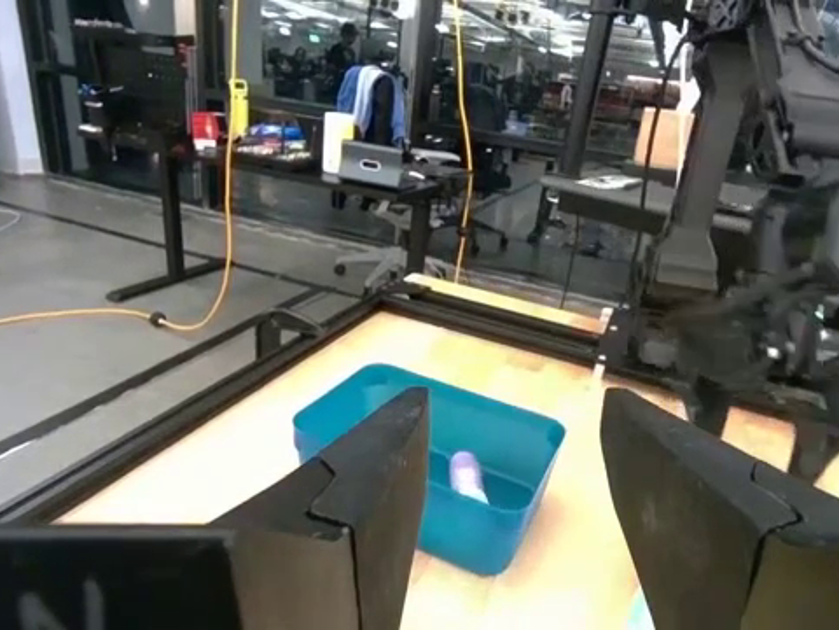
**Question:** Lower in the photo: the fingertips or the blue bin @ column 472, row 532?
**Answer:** In the photo, the blue bin @ column 472, row 532 appears lower than the fingertips.

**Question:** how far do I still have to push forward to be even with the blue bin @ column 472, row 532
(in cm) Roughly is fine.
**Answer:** 21 cm in the pointing direction.

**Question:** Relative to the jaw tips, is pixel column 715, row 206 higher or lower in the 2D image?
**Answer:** In the 2D image, pixel column 715, row 206 appears higher than the jaw tips.

